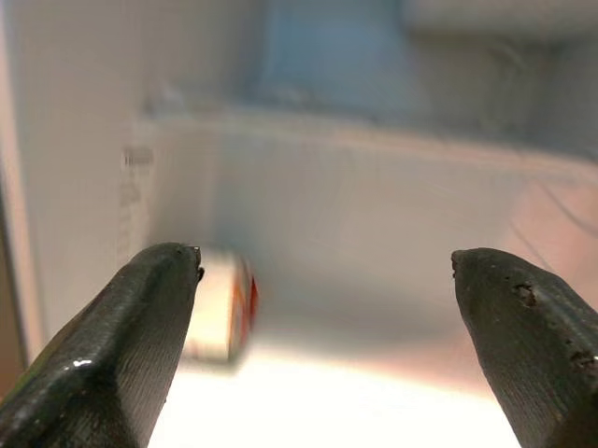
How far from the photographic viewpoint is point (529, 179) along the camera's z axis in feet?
0.892

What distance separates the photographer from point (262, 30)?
410 millimetres

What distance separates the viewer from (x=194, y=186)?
0.304 meters

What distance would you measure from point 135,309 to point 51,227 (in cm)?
14.3

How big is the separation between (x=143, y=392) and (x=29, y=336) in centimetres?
14.9

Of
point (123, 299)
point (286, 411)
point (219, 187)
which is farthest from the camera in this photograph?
point (219, 187)

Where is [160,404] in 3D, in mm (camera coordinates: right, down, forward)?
(-28, 38, 77)

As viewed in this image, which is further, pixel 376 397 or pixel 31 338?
pixel 376 397

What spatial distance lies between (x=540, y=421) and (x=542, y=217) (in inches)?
10.06

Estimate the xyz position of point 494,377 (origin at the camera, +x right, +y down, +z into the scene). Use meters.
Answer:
(0.042, 0.034, 0.080)

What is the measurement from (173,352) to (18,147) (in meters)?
0.127

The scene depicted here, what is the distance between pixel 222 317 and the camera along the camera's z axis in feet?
0.808

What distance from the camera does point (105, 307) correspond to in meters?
0.065

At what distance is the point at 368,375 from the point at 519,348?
0.211m

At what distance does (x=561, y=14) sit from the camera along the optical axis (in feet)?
1.114

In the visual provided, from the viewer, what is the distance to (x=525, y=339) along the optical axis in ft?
0.229

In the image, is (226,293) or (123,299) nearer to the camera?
(123,299)

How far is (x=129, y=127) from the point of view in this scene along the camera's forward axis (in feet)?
0.730

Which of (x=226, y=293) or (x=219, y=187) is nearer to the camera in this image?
(x=226, y=293)

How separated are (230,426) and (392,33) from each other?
386 mm

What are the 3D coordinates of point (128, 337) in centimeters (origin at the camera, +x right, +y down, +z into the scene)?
(-2.8, 1.9, 6.2)

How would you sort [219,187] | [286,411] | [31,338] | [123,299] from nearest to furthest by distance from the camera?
[123,299], [31,338], [286,411], [219,187]

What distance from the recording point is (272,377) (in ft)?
0.832
